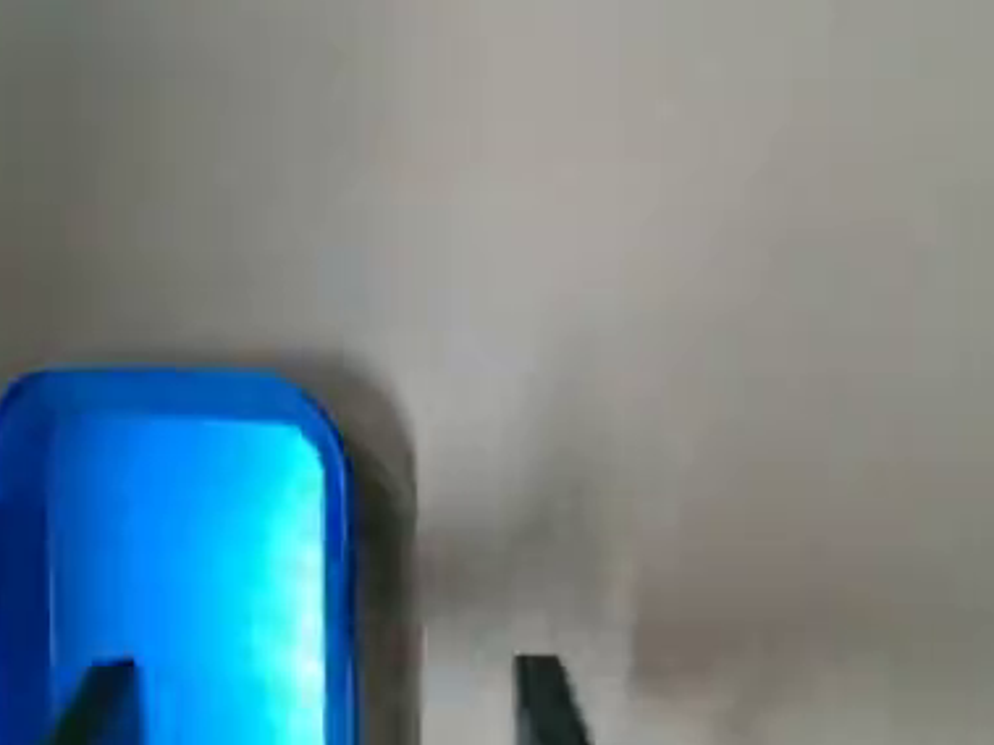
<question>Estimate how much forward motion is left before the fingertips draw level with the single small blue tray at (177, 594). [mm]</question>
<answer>56 mm.</answer>
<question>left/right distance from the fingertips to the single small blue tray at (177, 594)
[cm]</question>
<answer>3.6 cm to the left, roughly.</answer>
